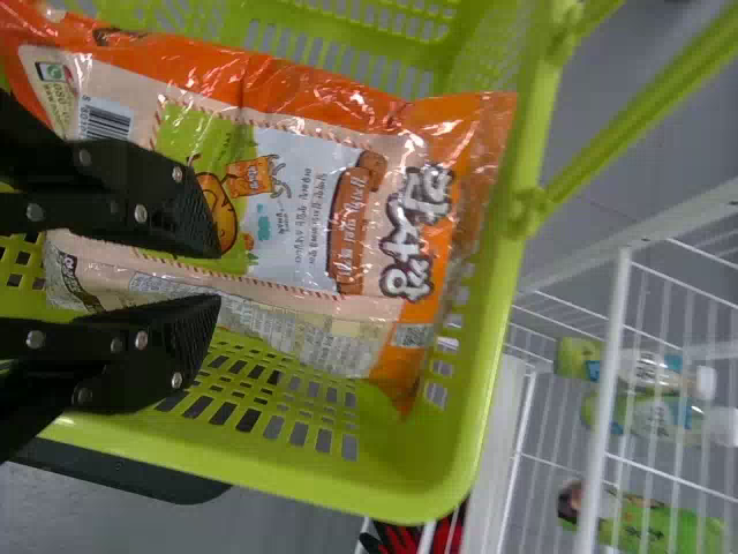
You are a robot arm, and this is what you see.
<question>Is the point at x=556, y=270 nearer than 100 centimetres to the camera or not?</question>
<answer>Yes</answer>
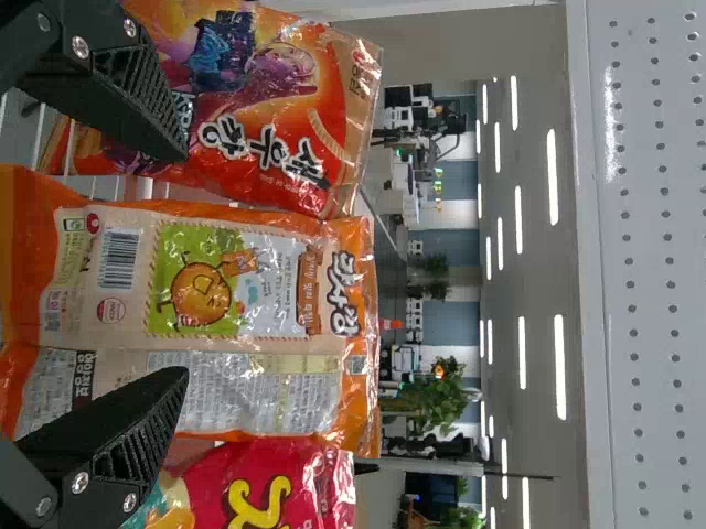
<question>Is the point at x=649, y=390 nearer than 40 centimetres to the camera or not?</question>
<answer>Yes</answer>
